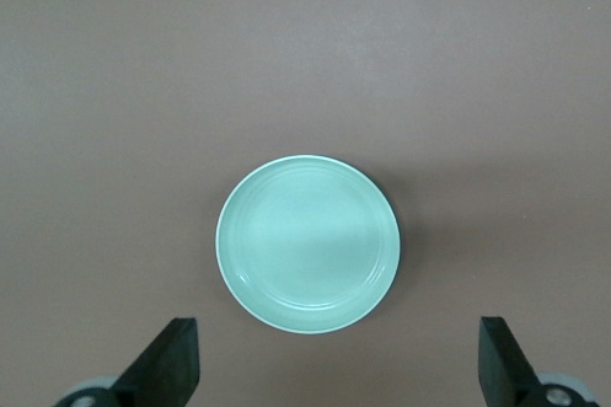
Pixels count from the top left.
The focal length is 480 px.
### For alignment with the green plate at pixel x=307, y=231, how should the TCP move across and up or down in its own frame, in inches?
Go 2.3 inches left and 2.4 inches down.

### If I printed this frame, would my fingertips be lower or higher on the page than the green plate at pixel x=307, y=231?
The fingertips are lower in the frame.

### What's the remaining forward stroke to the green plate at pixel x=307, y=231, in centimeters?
The green plate at pixel x=307, y=231: 36.0 centimeters.

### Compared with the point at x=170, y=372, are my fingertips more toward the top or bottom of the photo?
The fingertips are closer to the top edge than the point at x=170, y=372.

